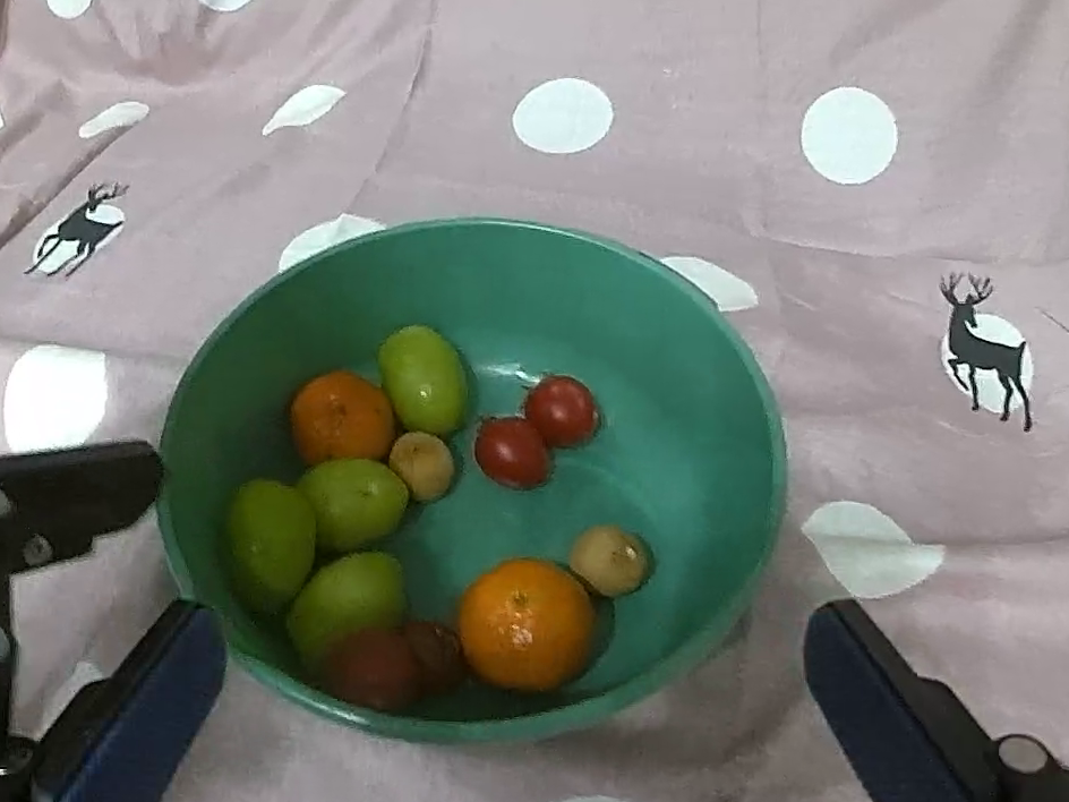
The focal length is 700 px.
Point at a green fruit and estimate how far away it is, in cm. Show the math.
Location: (358, 498)
Endpoints: (342, 459), (372, 542)
Size in pixels = sqrt((372 - 342)^2 + (542 - 459)^2) = 88 px
Real size ≈ 3.2 cm
Depth = focal length * real size / size in pixels = 700 * 3.2 / 88 = 25.5 cm
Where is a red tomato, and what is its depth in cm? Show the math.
Location: (559, 401)
Endpoints: (539, 381), (586, 438)
Size in pixels = sqrt((586 - 539)^2 + (438 - 381)^2) = 74 px
Real size ≈ 3.1 cm
Depth = focal length * real size / size in pixels = 700 * 3.1 / 74 = 29.3 cm
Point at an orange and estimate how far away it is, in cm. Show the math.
Location: (528, 611)
Endpoints: (458, 624), (593, 624)
Size in pixels = 593 - 458 = 135 px
Real size ≈ 4.3 cm
Depth = focal length * real size / size in pixels = 700 * 4.3 / 135 = 22.3 cm
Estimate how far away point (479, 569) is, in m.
0.261
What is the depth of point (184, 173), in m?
0.432
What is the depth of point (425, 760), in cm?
21.1
